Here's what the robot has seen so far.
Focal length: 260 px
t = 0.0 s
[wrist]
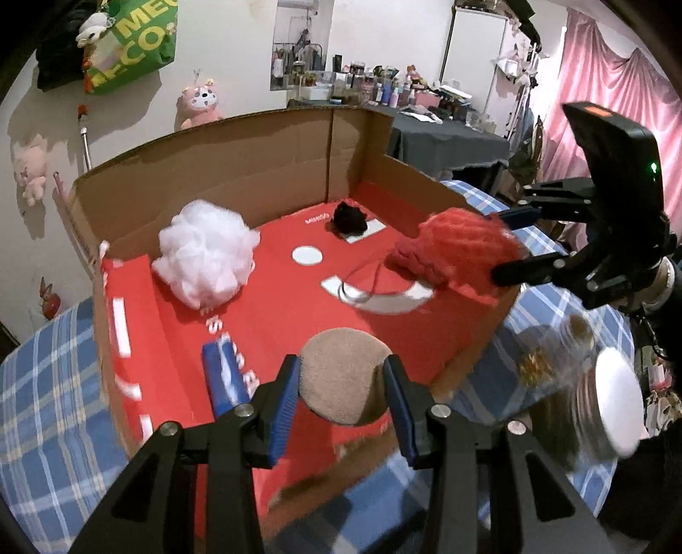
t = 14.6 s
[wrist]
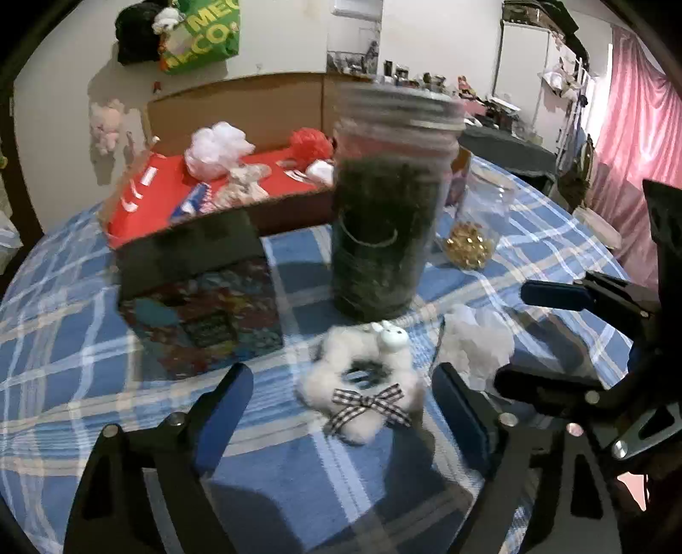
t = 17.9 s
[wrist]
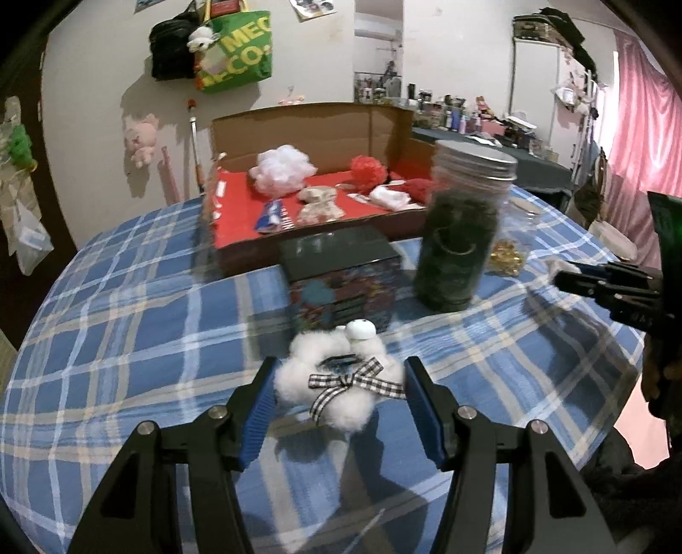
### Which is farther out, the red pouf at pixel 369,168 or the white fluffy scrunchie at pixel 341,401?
The red pouf

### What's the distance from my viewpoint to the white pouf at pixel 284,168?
338 millimeters

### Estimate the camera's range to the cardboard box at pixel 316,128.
385 millimeters

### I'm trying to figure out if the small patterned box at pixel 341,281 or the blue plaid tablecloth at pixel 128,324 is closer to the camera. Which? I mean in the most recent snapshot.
The small patterned box

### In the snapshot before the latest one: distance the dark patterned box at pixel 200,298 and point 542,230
383 millimeters

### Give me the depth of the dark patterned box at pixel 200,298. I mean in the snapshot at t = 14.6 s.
93 millimeters

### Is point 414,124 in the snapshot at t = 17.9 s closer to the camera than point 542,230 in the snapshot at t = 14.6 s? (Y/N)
N

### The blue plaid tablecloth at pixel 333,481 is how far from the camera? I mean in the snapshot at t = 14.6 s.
93 millimeters

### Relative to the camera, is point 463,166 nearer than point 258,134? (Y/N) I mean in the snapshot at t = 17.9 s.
Y

